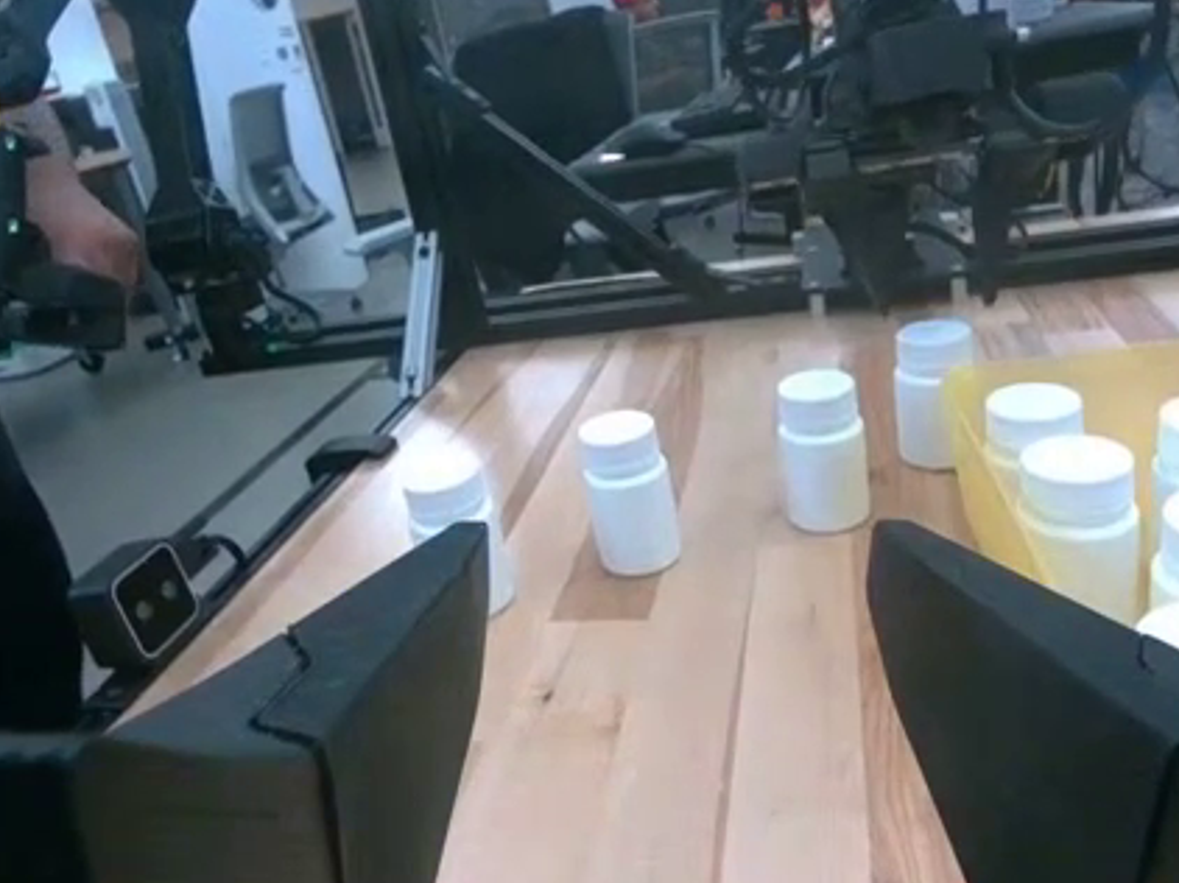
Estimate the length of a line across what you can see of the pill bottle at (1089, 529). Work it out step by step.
Real size ≈ 3.8 cm
Edges: (1023, 529), (1138, 529)
Size in the image = 1138 - 1023 = 115 px
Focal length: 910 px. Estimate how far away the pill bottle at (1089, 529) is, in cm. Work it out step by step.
Depth = focal length * real size / size in the image = 910 * 3.8 / 115 = 30.1 cm
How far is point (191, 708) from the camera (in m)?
0.062
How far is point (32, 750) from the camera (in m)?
0.035
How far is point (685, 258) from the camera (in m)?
0.759
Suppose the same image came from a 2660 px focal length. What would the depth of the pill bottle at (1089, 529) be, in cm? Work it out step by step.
Depth = focal length * real size / size in the image = 2660 * 3.8 / 115 = 87.9 cm
